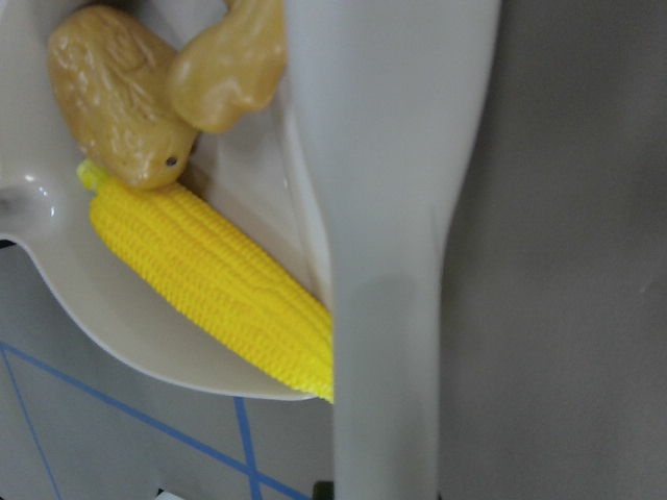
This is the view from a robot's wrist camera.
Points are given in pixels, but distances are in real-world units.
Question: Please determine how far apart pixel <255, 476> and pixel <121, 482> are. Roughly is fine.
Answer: Looks like 24 centimeters.

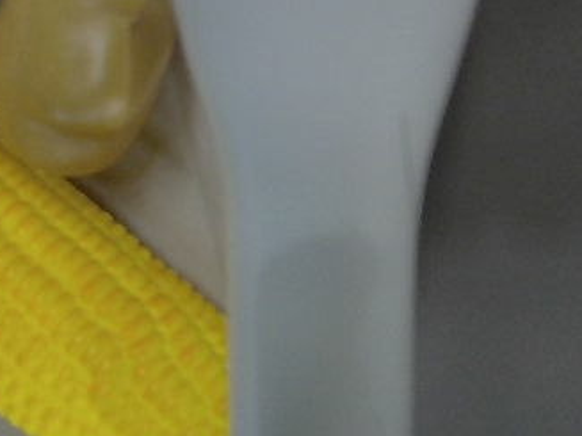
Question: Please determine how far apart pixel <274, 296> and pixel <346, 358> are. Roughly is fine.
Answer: Looks like 1 centimeter.

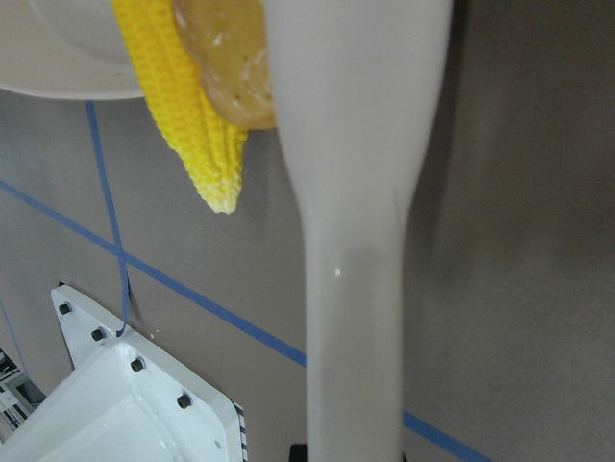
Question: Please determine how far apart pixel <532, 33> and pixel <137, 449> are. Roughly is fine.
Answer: Looks like 43 centimeters.

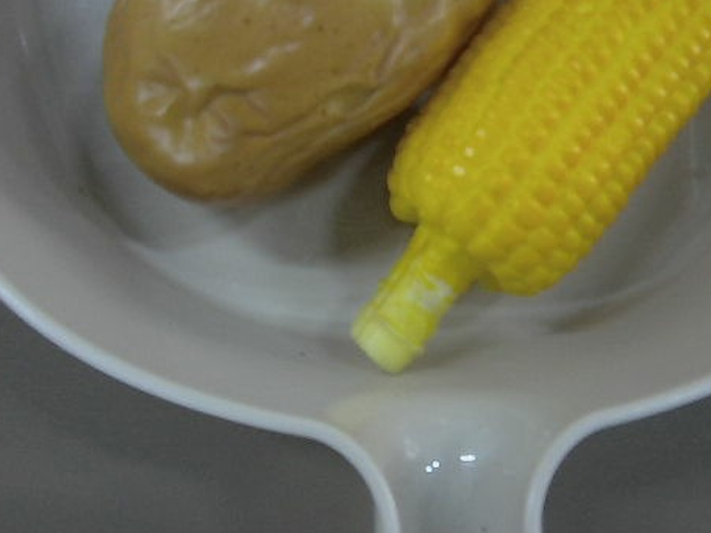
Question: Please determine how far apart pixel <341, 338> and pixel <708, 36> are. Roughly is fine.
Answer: Looks like 11 centimeters.

